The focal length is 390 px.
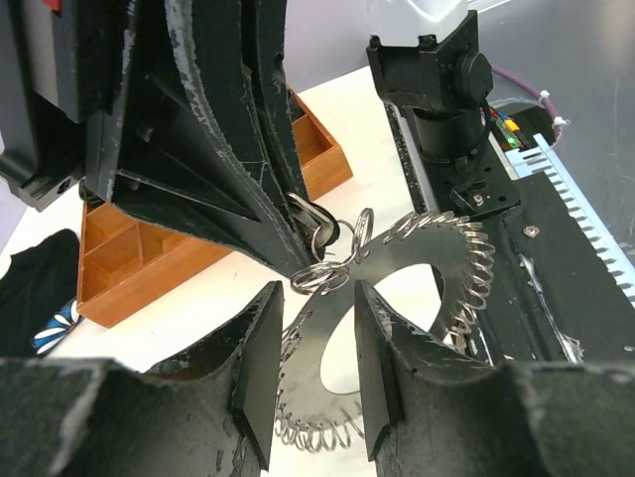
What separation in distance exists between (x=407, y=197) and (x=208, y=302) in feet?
0.793

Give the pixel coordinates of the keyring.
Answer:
(395, 266)

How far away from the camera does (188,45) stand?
0.076 m

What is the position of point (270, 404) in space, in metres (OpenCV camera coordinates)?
(-0.014, 0.045, 0.104)

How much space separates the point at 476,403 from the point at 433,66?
0.965ft

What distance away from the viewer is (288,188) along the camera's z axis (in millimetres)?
131

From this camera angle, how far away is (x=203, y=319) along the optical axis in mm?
412

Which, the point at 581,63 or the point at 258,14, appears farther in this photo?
the point at 581,63

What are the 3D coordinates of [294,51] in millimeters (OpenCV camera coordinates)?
(-48, -301, 622)

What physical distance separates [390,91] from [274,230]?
9.60 inches

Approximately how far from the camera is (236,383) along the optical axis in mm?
68

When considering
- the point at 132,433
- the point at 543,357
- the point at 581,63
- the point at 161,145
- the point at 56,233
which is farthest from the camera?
the point at 56,233

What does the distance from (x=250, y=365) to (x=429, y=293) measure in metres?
0.279

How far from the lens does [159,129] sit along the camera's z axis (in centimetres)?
11.7

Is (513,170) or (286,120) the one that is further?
(513,170)

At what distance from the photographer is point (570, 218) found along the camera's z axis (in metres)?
0.320

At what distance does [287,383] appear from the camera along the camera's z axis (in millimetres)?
157

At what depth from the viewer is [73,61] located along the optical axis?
2.92 inches
